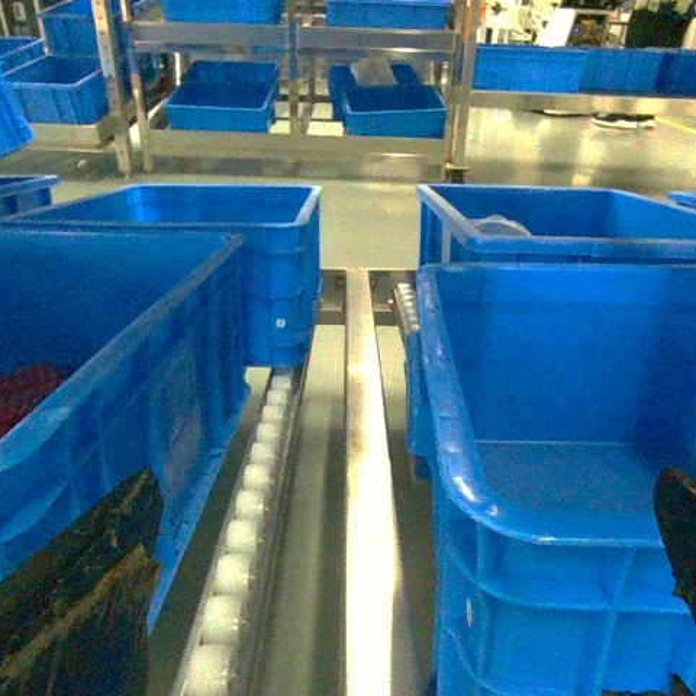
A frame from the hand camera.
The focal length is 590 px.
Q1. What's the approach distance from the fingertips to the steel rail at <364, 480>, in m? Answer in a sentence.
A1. In the gripper's forward direction, the gap from the tips to the steel rail at <364, 480> measures 0.273 meters.

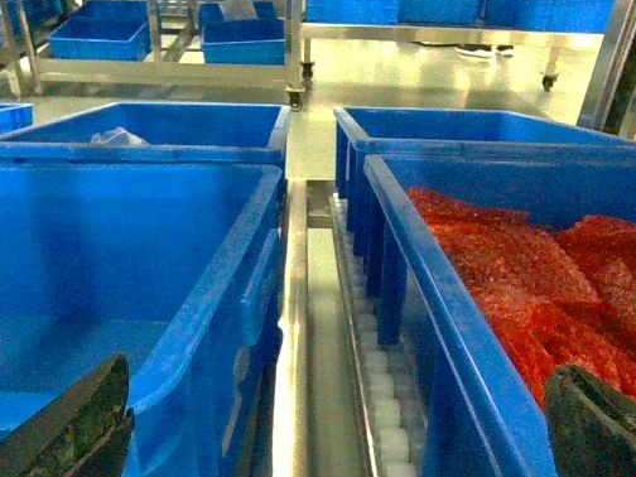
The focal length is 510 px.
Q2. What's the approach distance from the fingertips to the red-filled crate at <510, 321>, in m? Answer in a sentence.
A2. In the gripper's forward direction, the gap from the tips to the red-filled crate at <510, 321> measures 0.206 meters.

